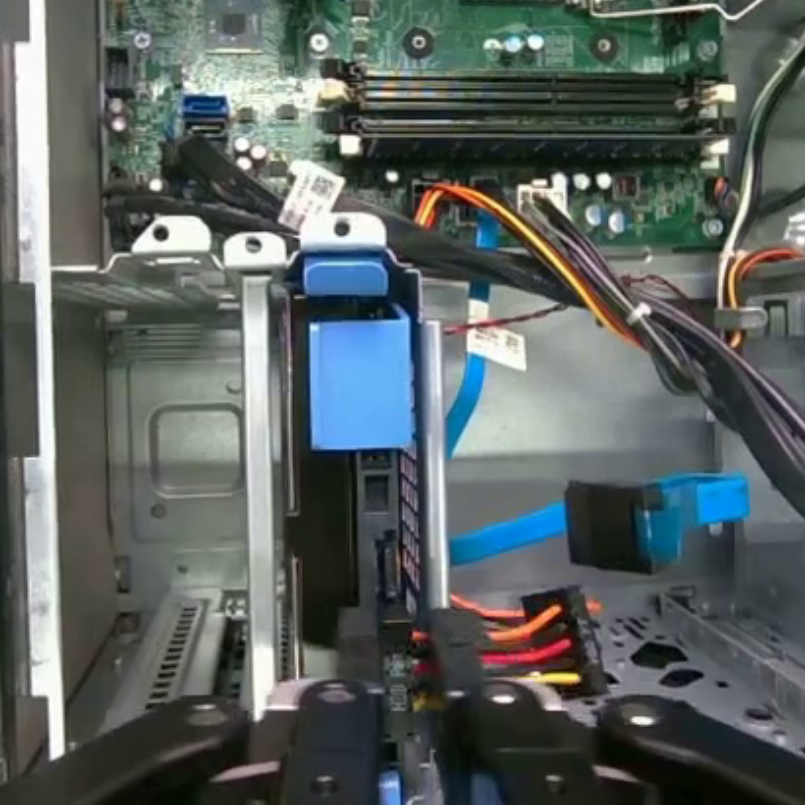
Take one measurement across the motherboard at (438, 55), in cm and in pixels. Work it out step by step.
Actual span ≈ 24.4 cm
Endpoints: (105, 55), (721, 55)
Span in the image = 721 - 105 = 616 px
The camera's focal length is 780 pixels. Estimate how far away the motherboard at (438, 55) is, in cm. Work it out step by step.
Distance = focal length · actual span / span in the image = 780 · 24.4 / 616 = 30.9 cm
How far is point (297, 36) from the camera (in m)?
0.301
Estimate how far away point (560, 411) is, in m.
0.329
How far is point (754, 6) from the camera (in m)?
0.294
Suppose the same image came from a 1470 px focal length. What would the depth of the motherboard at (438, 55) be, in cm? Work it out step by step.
Distance = focal length · actual span / span in the image = 1470 · 24.4 / 616 = 58.2 cm
